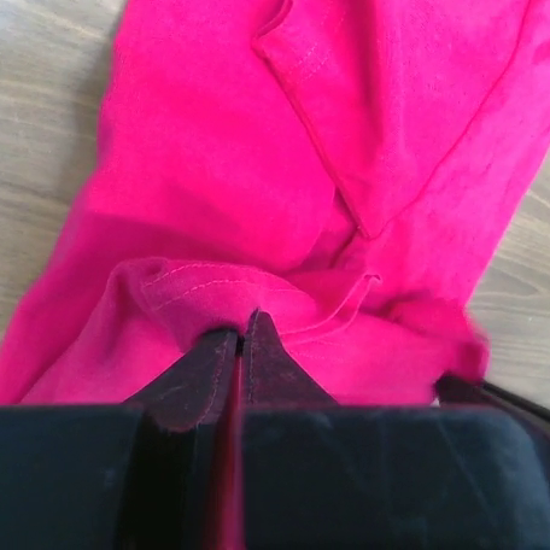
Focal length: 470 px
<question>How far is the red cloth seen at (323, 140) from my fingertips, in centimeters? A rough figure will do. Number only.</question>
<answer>8</answer>
